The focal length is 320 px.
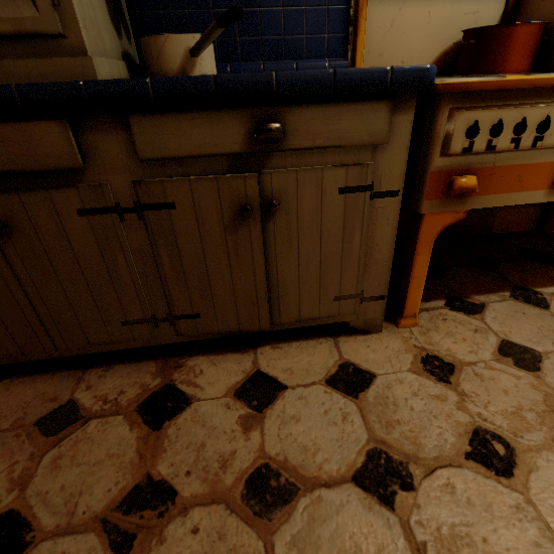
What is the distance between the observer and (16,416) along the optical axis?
0.95 m

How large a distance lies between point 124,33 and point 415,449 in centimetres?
149

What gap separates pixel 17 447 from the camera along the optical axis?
0.87 metres

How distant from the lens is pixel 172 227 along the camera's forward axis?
85 cm

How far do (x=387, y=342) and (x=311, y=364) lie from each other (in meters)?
0.28

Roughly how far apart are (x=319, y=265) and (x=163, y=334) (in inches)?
21.4

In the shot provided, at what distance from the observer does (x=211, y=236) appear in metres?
0.87

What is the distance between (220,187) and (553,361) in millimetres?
1140

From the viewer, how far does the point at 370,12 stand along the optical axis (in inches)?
45.0

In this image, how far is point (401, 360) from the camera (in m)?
1.04

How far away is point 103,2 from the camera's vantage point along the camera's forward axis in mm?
883

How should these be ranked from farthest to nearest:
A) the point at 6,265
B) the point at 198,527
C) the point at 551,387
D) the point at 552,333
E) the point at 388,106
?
the point at 552,333 → the point at 551,387 → the point at 6,265 → the point at 388,106 → the point at 198,527

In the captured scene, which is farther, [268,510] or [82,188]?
[82,188]

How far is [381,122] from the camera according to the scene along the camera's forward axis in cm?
77

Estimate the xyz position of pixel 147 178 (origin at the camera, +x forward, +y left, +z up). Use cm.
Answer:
(79, 31, 24)

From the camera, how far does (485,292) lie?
4.33 feet

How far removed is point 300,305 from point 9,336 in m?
0.87

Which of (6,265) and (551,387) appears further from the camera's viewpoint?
(551,387)

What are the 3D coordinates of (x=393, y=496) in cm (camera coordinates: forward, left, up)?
(72, -26, -48)

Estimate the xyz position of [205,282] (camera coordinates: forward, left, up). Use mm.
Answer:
(943, 206, -14)

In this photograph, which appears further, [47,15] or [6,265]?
[6,265]

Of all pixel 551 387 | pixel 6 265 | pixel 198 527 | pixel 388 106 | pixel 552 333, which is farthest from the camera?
pixel 552 333

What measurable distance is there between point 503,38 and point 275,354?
1265 mm
